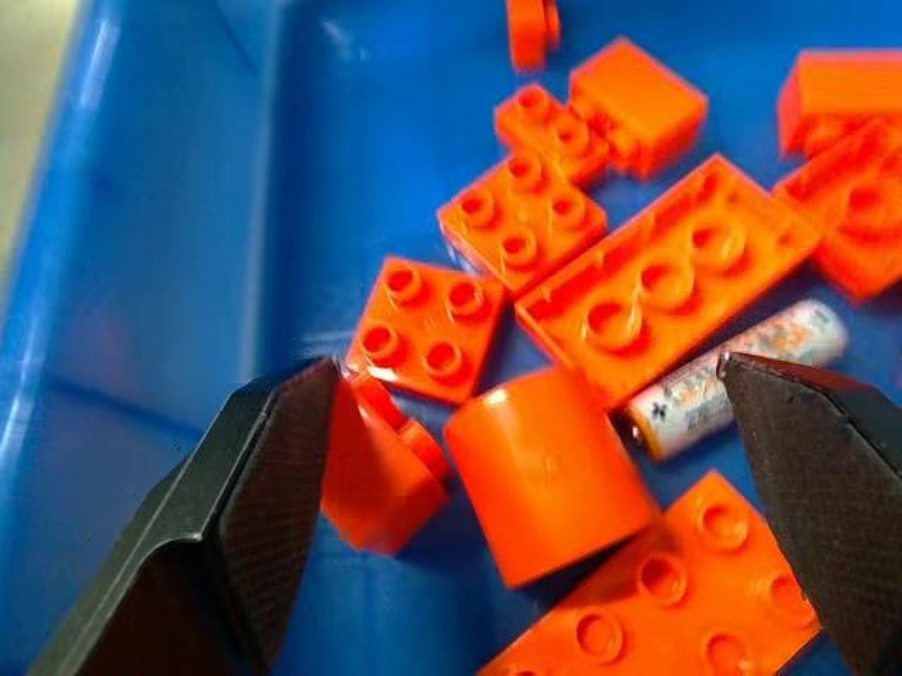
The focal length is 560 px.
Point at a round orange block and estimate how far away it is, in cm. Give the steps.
Position in the image: (551, 473)
Opposite edges: (504, 385), (586, 556)
Span in the image = √((586 − 504)² + (556 − 385)²) = 190 px
True span ≈ 3.2 cm
Depth = focal length × true span / span in the image = 560 × 3.2 / 190 = 9.4 cm
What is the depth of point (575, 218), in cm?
13.2
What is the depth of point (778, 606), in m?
0.094
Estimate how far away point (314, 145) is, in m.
0.169
